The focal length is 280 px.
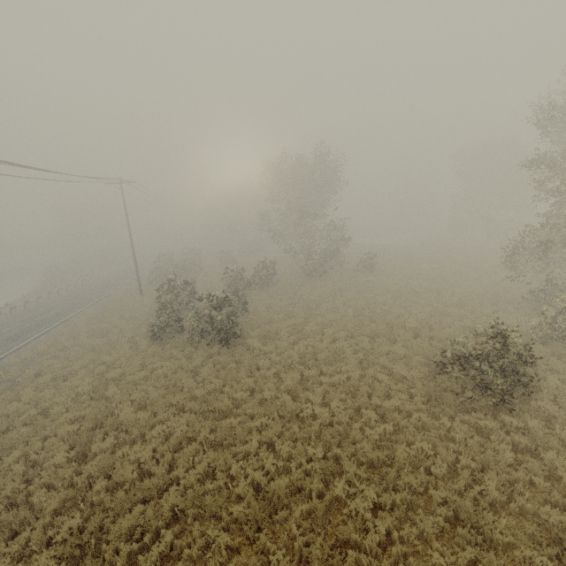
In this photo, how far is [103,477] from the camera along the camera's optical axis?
8461 millimetres

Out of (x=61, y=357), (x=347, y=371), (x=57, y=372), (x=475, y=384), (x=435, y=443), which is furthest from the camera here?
(x=61, y=357)

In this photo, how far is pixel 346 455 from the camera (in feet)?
27.7

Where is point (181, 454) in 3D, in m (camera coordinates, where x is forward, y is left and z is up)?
(9.10, 3.26, -5.50)

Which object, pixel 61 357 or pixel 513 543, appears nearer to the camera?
pixel 513 543

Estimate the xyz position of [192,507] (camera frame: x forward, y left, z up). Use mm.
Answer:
(7453, 2387, -5904)

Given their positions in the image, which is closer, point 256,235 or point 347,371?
point 347,371

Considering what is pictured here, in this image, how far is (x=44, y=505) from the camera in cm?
771

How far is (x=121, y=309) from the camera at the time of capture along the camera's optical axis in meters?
25.7

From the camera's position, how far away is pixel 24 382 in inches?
568

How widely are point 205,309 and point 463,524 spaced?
13.8 meters

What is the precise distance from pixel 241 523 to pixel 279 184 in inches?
1099

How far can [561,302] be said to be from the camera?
12938mm

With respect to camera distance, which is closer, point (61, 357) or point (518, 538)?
point (518, 538)

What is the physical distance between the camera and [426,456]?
26.4 ft

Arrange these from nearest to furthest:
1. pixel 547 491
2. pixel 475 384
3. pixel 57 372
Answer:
pixel 547 491 < pixel 475 384 < pixel 57 372

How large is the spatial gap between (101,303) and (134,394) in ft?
72.5

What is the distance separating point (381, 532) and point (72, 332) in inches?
910

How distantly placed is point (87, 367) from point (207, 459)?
10.9m

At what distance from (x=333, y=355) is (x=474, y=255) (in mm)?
28864

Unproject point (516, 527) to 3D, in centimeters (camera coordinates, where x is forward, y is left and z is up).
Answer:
(636, -525, -549)
